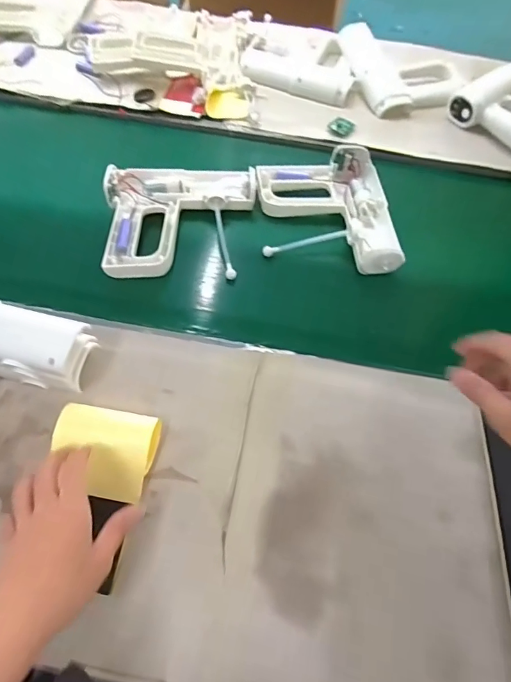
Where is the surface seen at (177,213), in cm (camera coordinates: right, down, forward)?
(-11.2, -18.2, 62.7)

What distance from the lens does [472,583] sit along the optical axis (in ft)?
1.38

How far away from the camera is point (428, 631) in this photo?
0.41 metres

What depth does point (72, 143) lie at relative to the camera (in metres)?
0.83

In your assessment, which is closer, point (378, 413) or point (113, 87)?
point (378, 413)

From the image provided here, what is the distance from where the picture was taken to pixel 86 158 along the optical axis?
0.84 m

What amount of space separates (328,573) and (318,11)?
1592 millimetres

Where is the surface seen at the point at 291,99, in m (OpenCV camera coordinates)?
(0.064, -0.433, 0.785)

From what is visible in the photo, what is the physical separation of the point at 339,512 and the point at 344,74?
0.75 metres

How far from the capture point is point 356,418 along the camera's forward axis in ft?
1.61

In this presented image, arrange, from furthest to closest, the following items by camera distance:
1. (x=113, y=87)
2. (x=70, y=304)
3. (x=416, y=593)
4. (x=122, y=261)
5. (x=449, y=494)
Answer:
(x=70, y=304) → (x=113, y=87) → (x=122, y=261) → (x=449, y=494) → (x=416, y=593)

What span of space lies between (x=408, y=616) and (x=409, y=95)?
77.4cm

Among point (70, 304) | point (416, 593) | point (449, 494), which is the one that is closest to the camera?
point (416, 593)

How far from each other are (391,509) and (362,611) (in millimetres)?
100

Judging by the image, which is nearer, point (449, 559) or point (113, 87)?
point (449, 559)

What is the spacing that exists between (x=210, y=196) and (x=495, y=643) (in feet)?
2.00

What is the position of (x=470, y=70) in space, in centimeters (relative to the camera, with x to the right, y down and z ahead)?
(41.4, -51.9, 83.9)

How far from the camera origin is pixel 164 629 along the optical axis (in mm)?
397

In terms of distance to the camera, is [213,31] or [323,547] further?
[213,31]

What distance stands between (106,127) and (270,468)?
0.70 m

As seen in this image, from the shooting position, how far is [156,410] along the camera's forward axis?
49.3cm

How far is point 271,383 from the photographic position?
50.9 cm

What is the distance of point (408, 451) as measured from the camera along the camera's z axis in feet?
1.58
